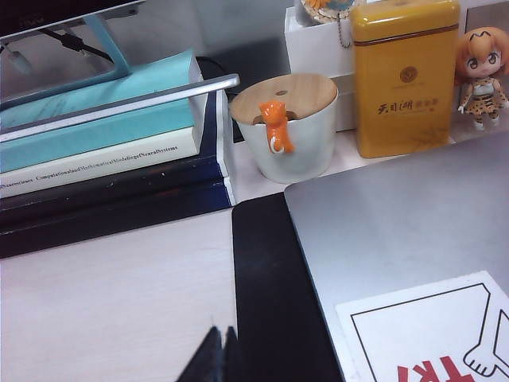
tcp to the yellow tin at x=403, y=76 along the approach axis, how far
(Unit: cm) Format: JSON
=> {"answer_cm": 26.5}
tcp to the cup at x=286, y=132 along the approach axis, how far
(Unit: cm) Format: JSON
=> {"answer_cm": 22.9}
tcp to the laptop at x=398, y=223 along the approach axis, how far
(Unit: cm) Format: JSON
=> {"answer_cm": 15.0}
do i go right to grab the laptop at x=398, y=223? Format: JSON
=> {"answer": true}
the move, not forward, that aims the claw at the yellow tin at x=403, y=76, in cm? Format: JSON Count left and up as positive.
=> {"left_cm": -13.0, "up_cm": 0.0}
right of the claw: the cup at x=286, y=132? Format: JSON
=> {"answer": true}
